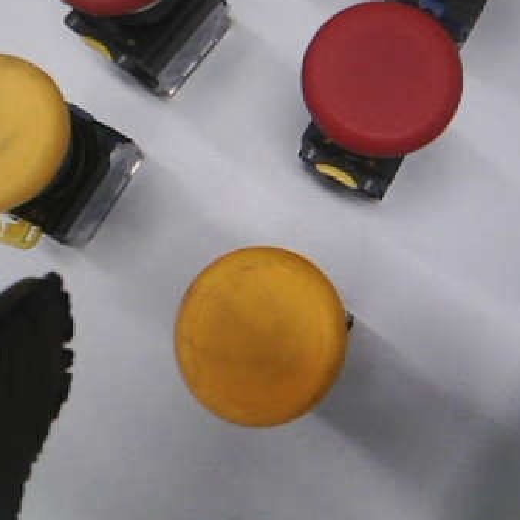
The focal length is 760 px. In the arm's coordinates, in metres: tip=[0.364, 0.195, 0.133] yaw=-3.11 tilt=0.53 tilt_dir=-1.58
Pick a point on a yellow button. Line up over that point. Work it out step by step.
Yellow button: at (263, 319)
Spot straight below the gripper: (307, 347)
Offset right in the image ≈ -0.009 m
Offset up in the image ≈ 0.005 m
Image right, in the arm's axes = (cos(yaw), sin(yaw)) = (cos(-3.11), sin(-3.11)) = (-1.000, -0.032)
Image up, in the arm's axes = (-sin(yaw), cos(yaw)) = (0.032, -1.000)
Move = offset right * image right + offset up * image up = -0.009 * (-1.000, -0.032) + 0.005 * (0.032, -1.000) = (0.009, -0.005) m
Goal = tip + move = (0.364, 0.195) + (0.009, -0.005) = (0.373, 0.190) m
Length of the move = sqrt(0.009^2 + (-0.005)^2) = 0.010 m
Lined up before moving (within 0.02 m)? 0.010 < 0.02, so yes
